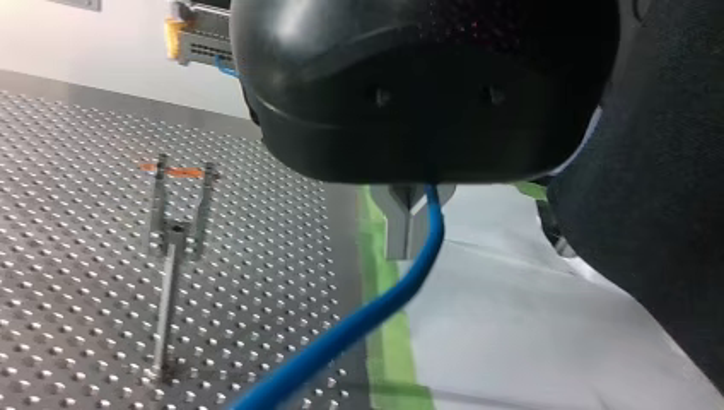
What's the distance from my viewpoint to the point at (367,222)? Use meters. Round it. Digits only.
0.60

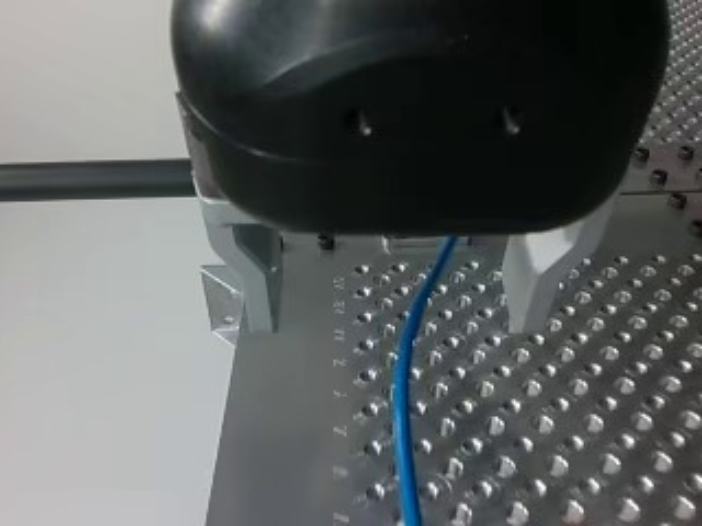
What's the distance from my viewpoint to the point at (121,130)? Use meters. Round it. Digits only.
1.67

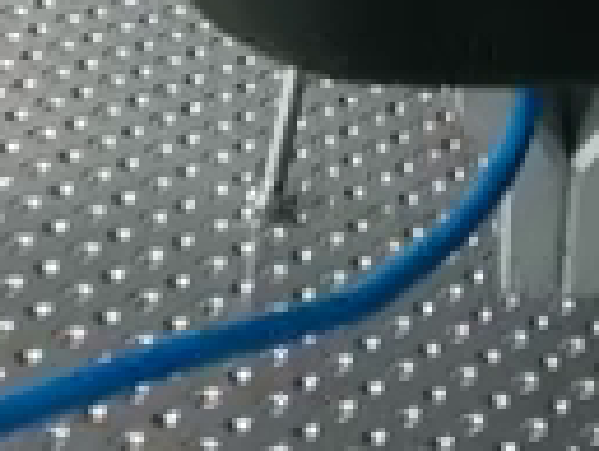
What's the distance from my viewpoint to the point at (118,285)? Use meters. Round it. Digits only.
0.45

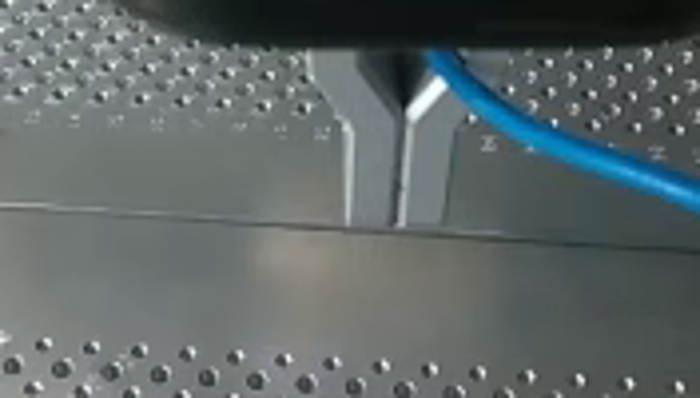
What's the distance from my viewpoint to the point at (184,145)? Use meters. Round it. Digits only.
0.57

